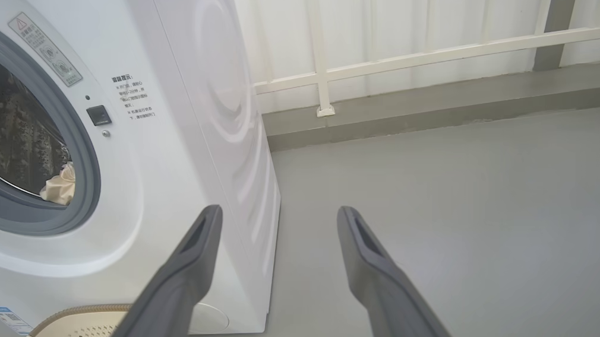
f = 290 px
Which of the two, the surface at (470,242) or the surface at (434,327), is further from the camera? The surface at (470,242)
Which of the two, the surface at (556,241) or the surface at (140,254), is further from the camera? The surface at (556,241)
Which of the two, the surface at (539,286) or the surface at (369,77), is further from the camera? The surface at (369,77)
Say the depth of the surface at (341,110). Approximately 51.0 in
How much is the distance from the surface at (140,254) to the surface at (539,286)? Approximately 28.1 in
